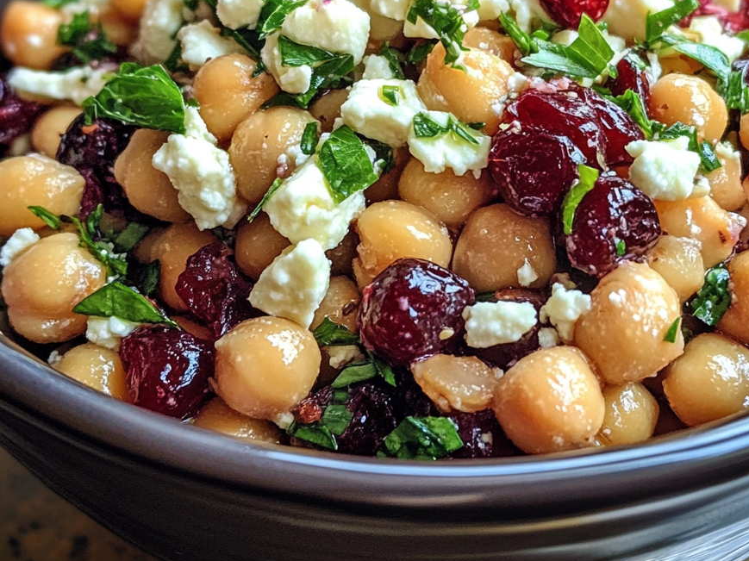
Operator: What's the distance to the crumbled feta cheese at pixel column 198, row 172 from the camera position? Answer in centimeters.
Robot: 15.0
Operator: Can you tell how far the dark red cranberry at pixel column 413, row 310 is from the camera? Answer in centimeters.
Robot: 14.2
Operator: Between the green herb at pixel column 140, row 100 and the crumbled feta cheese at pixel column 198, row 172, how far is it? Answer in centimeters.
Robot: 1.2
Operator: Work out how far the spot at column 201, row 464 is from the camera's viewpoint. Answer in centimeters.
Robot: 12.4
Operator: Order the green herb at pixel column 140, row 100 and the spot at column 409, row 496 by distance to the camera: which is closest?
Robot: spot at column 409, row 496
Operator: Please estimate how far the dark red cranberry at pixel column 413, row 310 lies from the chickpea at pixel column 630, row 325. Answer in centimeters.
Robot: 2.2
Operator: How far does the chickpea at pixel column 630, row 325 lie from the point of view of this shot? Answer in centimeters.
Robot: 14.2
